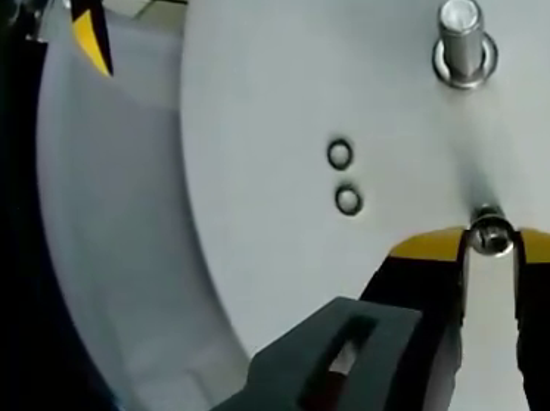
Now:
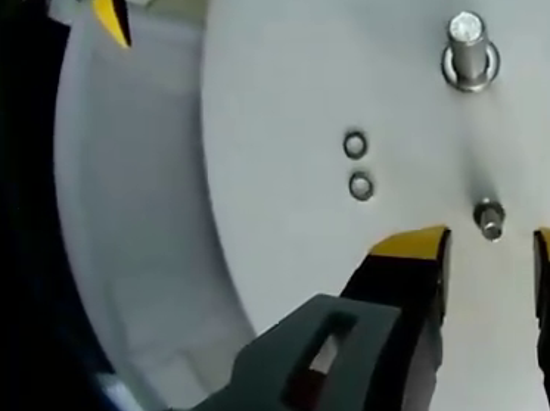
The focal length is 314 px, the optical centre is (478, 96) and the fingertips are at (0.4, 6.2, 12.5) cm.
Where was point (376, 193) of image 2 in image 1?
[364, 206]
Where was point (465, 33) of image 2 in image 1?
[458, 20]
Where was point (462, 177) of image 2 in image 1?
[458, 182]
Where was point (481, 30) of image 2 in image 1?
[477, 16]
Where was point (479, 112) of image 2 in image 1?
[475, 111]
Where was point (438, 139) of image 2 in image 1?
[431, 143]
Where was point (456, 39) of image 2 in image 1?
[448, 28]
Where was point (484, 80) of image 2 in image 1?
[480, 76]
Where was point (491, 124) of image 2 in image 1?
[488, 123]
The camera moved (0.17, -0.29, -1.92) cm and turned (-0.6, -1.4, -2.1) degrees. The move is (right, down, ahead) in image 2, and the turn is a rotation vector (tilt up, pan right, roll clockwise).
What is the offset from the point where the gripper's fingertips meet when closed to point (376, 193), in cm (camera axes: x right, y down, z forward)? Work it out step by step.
In image 1: (364, 206)
Lens distortion: too large to triangulate
Depth ≈ 19.1 cm
Right of the camera ≈ -6.7 cm
Down from the camera ≈ 6.3 cm
Offset = (right, down, depth) - fingertips = (-6.7, 6.3, 19.1) - (0.4, 6.2, 12.5) = (-7.1, 0.1, 6.6) cm
Is that point where the fingertips would close? no
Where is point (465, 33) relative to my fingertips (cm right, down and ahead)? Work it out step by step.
In image 1: (458, 20)
Lens distortion: small
Corrected for the turn = (458, 20) rotated by (0.6, 1.4, 2.1) degrees = (469, 16)
Shift in y = 16 - 33 = -17 px
Pixels from centre = 16 - 96 = -80 px
Depth = (focal length * move down - pixels from centre * move ahead) / shift = (314 * (-0.29) - (-80) * (-1.92)) / (-17) = (-91.06 - 153.6) / (-17) = -244.66 / (-17) = 14.4 cm
Right of the camera = (x - centre x) * depth / focal length = (465 - 478) * 14.4 / 314 = -0.6 cm
Down from the camera = (y - centre y) * depth / focal length = (33 - 96) * 14.4 / 314 = -2.9 cm
Offset = (right, down, depth) - fingertips = (-0.6, -2.9, 14.4) - (0.4, 6.2, 12.5) = (-1.0, -9.1, 1.9) cm
Is that point where the fingertips would close? no
